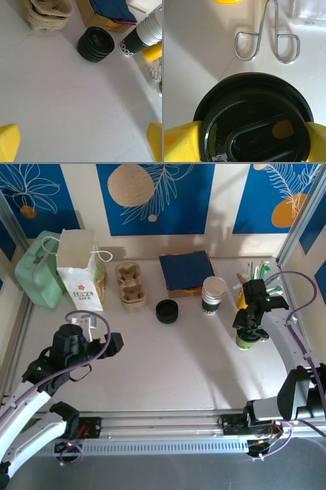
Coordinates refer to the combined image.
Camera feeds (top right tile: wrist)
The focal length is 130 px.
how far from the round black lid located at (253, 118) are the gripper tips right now The distance from the fingertips to the round black lid located at (253, 118) is 11 millimetres.
